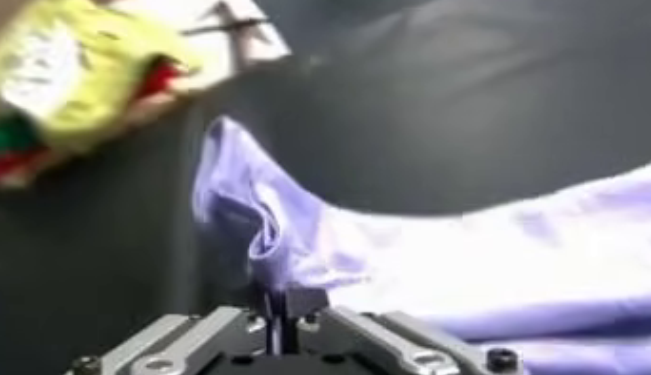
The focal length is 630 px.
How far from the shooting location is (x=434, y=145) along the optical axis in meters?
0.42

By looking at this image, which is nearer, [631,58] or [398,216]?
[398,216]

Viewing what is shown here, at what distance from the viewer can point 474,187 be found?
0.37 m

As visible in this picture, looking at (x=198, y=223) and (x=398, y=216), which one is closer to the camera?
(x=398, y=216)

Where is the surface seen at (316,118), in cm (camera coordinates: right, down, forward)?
(-0.8, -5.5, 50.0)

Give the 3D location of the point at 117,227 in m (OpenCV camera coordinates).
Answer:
(-0.159, 0.031, 0.463)

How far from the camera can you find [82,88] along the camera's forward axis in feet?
1.92

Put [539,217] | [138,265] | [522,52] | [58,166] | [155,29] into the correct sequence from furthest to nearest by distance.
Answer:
[155,29] > [58,166] > [522,52] > [138,265] > [539,217]

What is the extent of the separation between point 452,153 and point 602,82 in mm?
106

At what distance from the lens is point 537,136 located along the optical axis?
39.2 centimetres

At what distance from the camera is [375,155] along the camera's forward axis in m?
0.43

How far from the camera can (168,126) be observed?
1.906ft

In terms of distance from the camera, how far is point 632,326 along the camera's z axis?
28.0cm

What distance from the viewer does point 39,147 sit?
0.59m

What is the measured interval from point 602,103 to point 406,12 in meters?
0.26

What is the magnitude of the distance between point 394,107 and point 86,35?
1.186 ft

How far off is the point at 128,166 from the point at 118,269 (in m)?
0.15

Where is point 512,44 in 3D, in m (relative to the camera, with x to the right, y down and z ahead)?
(0.141, -0.110, 0.492)

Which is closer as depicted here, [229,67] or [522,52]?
[522,52]

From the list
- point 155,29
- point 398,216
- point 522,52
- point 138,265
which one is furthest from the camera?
point 155,29

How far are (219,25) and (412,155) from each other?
1.502ft

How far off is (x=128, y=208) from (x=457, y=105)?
0.26 meters

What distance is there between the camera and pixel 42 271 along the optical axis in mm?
447
